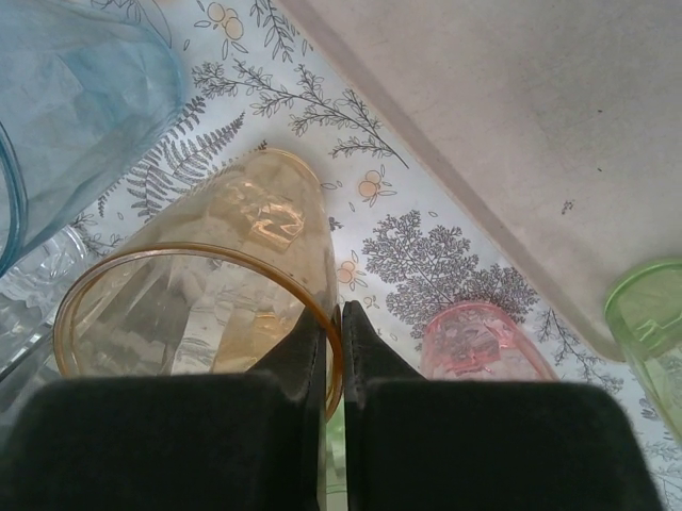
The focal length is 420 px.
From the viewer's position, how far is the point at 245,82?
21.3 cm

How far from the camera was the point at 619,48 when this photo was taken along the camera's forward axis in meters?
0.196

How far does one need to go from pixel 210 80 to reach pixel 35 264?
0.176 m

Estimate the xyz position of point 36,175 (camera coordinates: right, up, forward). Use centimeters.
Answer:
(-7.5, 1.9, 10.1)

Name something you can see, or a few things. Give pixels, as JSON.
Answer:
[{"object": "orange glass", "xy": [214, 277]}]

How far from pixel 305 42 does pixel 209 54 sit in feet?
0.159

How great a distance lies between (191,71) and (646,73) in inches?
8.81

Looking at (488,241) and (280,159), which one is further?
(488,241)

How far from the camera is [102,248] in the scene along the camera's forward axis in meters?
0.265

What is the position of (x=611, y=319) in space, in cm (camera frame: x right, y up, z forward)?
(17.0, -4.2, 26.3)

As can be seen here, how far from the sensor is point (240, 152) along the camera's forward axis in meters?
0.231

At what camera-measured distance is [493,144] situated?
0.220m

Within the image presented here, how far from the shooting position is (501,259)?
256 mm

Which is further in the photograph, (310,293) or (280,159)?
(280,159)

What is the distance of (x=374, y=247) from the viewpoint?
25.6 centimetres

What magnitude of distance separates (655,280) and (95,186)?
0.294 metres

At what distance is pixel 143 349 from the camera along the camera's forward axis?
0.151 metres

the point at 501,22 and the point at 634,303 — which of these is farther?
the point at 634,303
